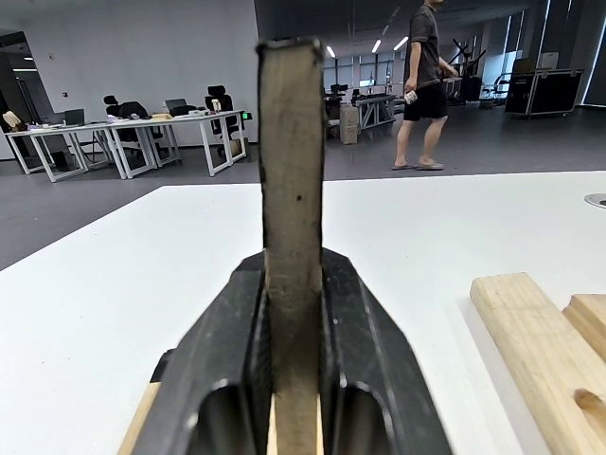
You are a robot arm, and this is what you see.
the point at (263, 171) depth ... 62 mm
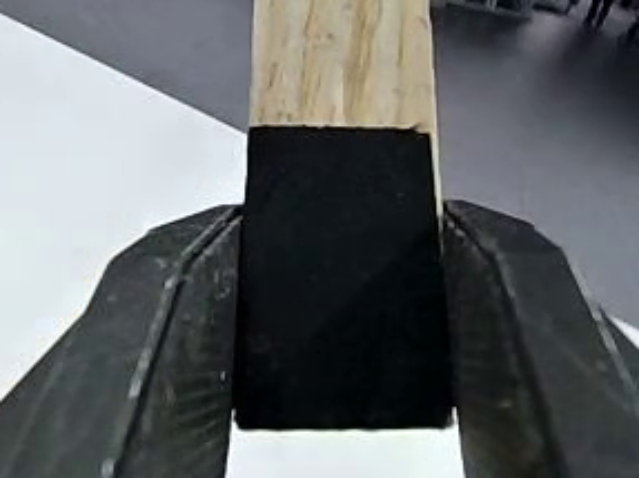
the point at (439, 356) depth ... 90 mm
